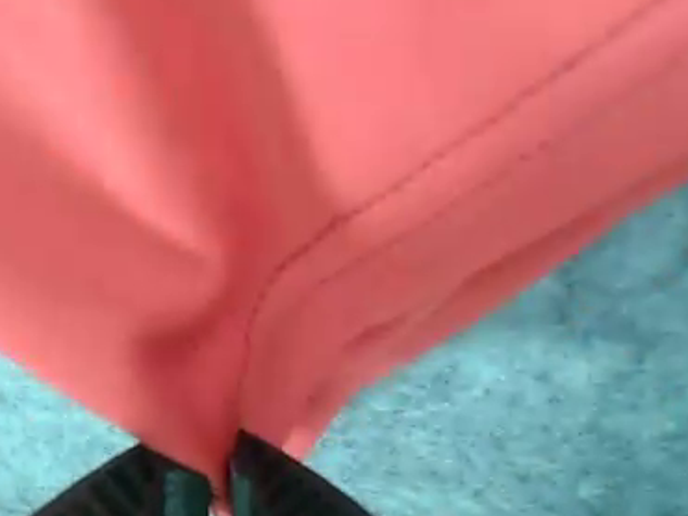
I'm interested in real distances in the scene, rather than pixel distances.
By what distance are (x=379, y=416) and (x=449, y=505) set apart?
0.029 metres

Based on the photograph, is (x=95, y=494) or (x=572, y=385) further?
(x=572, y=385)

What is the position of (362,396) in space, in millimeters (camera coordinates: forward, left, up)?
(152, -3, -25)

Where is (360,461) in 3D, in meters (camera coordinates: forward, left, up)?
(0.164, -0.003, -0.040)

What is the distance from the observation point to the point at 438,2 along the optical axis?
0.327 feet

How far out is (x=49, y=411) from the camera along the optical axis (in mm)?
173

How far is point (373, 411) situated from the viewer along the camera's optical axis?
0.154 meters

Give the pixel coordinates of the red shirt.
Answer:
(310, 91)

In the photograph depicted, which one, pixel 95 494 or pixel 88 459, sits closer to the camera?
pixel 95 494

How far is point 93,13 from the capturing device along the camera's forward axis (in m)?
0.108

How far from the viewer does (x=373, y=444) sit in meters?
0.160

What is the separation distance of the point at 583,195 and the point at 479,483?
0.243ft

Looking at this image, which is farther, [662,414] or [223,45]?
[662,414]

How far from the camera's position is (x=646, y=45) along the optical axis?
3.88 inches

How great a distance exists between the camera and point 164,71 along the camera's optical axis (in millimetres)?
112

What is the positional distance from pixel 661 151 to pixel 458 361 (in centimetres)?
5.2

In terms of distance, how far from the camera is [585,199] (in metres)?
0.110
